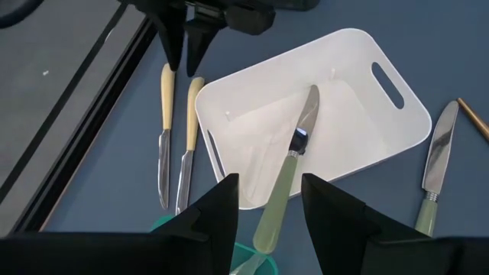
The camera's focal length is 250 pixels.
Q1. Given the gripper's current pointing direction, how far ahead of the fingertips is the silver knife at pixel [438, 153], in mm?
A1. Approximately 158 millimeters.

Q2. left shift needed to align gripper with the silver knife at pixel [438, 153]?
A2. No.

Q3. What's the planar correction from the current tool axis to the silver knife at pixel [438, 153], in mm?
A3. Right: 205 millimeters / down: 52 millimeters.

